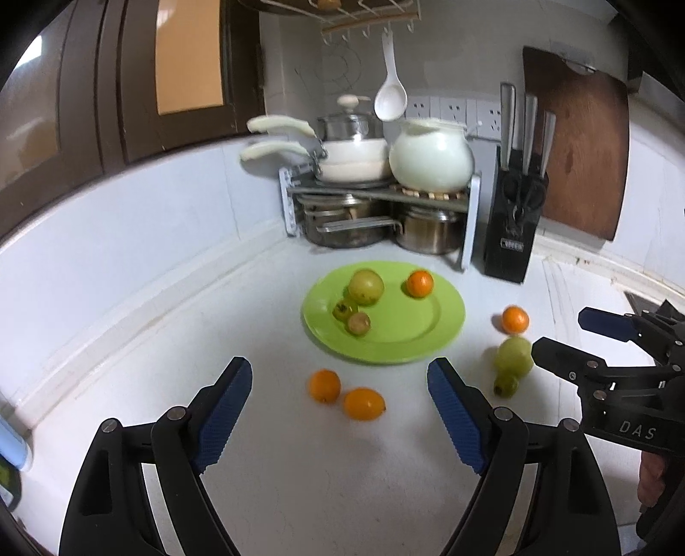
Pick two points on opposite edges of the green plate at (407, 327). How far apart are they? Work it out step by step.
Physical size ≈ 21.6 cm
Edges: (302, 312), (465, 312)
Size in the image = 465 − 302 = 163 px
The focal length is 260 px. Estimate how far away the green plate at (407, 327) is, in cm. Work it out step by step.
Distance = focal length × physical size / size in the image = 260 × 21.6 / 163 = 34.5 cm
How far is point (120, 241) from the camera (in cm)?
29.5
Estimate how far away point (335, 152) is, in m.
0.456
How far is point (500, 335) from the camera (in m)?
0.301
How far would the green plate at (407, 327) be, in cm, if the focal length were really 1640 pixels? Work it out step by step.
Distance = focal length × physical size / size in the image = 1640 × 21.6 / 163 = 217.3 cm
